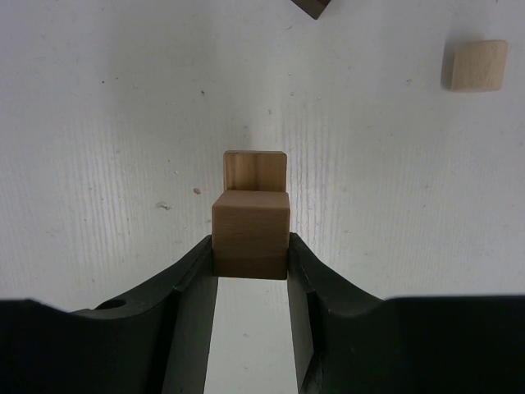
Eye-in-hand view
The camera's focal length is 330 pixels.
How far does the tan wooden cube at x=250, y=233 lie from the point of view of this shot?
12.9 centimetres.
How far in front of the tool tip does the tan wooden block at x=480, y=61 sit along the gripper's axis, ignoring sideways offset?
12.0 centimetres.
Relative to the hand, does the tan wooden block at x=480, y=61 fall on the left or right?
Right.
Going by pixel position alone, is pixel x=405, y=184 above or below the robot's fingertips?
Above.
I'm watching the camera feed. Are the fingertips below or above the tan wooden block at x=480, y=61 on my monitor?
Below.
